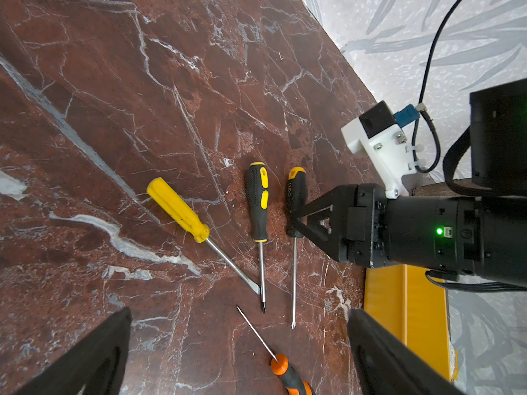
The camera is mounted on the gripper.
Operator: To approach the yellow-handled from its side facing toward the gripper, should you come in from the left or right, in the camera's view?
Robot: right
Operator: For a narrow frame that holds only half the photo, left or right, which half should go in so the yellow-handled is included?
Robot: left
